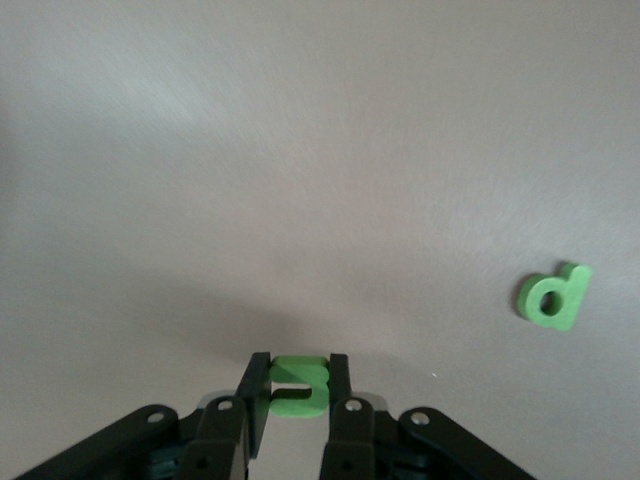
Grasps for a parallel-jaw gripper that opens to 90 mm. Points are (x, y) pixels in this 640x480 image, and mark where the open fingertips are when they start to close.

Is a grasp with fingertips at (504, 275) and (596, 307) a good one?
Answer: Yes

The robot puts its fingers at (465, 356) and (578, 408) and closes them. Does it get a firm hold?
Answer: No

